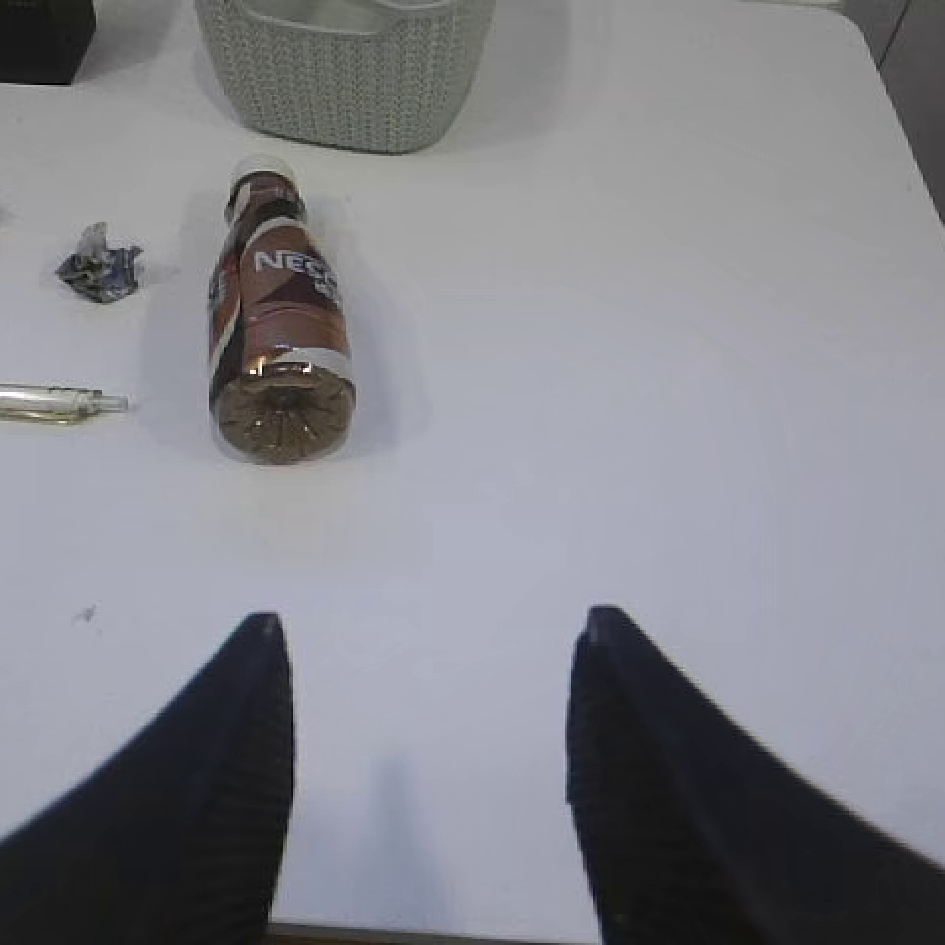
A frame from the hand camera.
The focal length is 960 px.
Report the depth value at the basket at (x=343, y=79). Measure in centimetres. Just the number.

49.6

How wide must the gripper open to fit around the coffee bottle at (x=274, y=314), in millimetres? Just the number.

54

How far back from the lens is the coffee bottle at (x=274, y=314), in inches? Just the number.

14.8

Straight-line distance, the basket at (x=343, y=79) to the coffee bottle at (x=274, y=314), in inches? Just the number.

7.1

